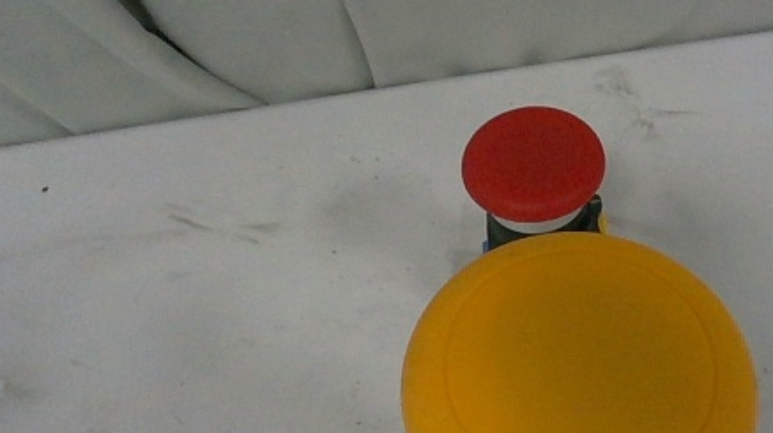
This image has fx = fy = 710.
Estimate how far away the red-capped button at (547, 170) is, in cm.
18.5
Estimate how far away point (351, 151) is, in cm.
29.3
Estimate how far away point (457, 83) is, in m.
0.305
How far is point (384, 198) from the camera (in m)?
0.279
